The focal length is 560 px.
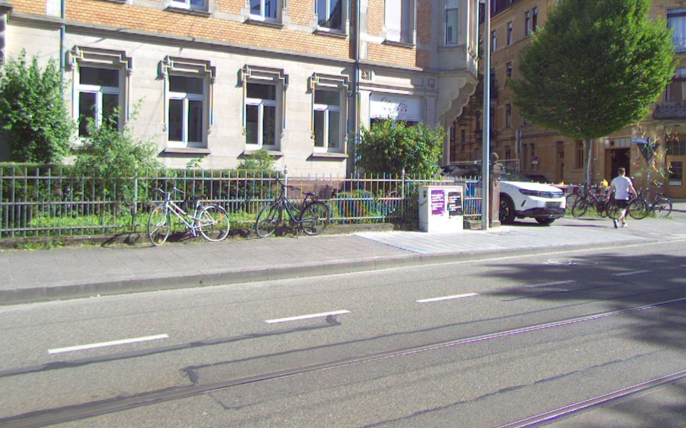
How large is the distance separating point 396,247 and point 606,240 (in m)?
5.87

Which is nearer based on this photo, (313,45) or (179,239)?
(179,239)

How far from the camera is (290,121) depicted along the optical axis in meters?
18.1

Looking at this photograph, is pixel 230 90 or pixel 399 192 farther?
pixel 230 90

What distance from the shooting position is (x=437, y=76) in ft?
69.5

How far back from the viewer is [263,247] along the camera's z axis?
9692 mm

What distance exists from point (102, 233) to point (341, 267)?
166 inches

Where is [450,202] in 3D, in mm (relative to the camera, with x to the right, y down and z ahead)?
(2581, -277, 13625)

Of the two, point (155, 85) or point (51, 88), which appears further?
point (155, 85)

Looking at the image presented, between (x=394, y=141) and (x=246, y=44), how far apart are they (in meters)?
5.53

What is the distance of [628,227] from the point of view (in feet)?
50.5

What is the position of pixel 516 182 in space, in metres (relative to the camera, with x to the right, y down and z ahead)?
(4.79, -0.85, 15.68)

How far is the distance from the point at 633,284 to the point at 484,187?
7.23 m

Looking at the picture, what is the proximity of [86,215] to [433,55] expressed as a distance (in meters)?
14.4

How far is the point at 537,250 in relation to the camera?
1126cm

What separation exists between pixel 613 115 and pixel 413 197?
11209mm

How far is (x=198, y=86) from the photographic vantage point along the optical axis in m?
16.5

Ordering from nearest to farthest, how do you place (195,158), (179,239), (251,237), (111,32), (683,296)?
1. (683,296)
2. (179,239)
3. (251,237)
4. (111,32)
5. (195,158)

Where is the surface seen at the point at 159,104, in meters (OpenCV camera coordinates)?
(-5.33, -3.05, 15.77)

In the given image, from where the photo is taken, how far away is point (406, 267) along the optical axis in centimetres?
903

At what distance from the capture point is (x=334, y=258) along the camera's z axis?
9.17 m

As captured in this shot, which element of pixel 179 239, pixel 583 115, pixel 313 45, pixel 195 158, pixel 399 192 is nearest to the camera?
pixel 179 239

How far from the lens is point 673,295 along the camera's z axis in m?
7.04
